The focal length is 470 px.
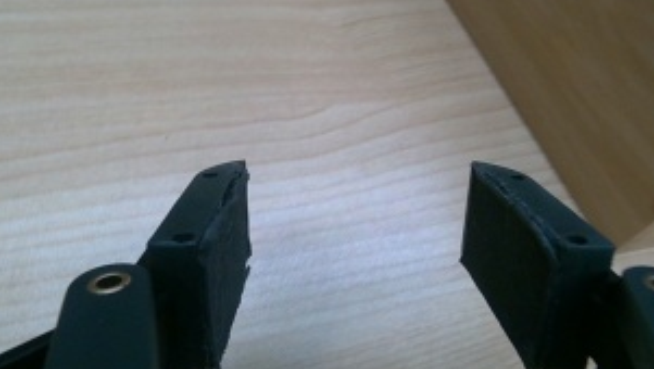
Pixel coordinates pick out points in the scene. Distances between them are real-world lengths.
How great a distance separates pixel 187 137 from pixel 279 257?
0.056 meters

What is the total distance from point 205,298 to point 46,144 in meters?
0.118

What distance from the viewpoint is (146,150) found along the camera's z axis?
15.9 centimetres

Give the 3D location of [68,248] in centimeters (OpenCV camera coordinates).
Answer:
(-7.6, 1.9, 13.6)

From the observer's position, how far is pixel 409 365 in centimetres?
12.9

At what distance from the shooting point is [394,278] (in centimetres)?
14.4

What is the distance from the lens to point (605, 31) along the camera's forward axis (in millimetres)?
144

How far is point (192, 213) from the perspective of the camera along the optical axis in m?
0.078

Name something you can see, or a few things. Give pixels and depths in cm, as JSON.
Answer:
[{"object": "box wall", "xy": [602, 64], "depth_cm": 14.7}]

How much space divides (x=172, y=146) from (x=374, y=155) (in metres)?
0.071

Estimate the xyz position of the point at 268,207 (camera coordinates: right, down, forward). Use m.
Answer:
(-0.019, 0.007, 0.153)

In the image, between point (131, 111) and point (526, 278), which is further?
point (131, 111)

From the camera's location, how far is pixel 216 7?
0.206 metres

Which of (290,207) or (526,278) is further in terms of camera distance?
(290,207)

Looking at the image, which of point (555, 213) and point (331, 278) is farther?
point (331, 278)

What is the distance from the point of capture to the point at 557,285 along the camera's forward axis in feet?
0.232

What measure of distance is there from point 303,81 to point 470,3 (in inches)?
3.40

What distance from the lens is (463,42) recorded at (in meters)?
0.212
